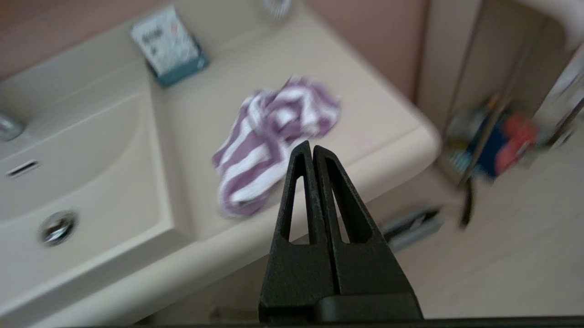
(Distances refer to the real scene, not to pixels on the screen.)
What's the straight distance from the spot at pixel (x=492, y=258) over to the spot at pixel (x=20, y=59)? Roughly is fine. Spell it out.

One hundred thirty-seven centimetres

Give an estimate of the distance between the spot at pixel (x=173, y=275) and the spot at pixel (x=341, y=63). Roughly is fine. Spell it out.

Forty-five centimetres

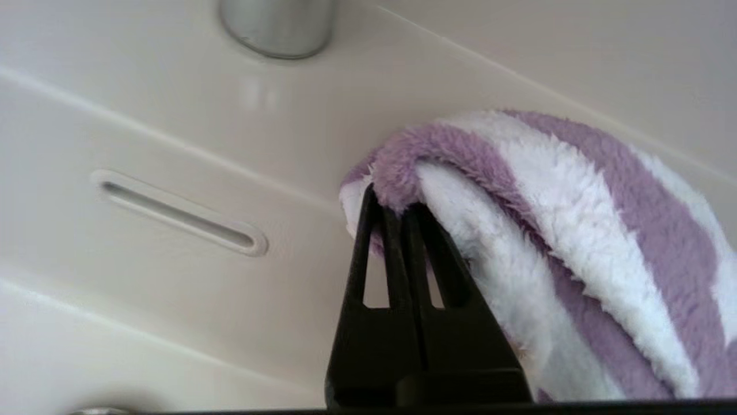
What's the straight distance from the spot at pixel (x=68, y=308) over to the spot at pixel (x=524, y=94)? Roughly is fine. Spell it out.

Twenty-three centimetres

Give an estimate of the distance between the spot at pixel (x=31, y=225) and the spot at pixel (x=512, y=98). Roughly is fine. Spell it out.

Twenty-three centimetres

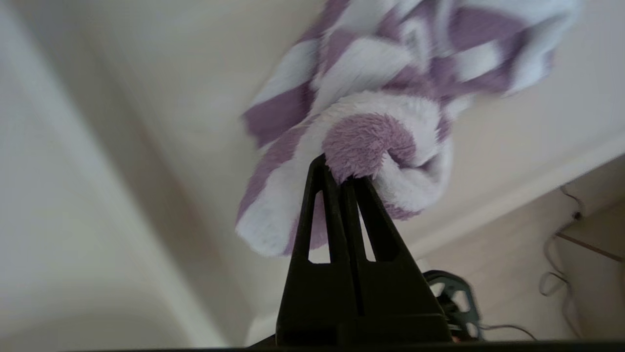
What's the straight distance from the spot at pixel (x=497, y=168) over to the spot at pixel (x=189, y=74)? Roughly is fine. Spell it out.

Twenty-two centimetres

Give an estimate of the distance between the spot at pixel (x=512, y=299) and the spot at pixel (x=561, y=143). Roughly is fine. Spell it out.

One hundred fifty-one centimetres

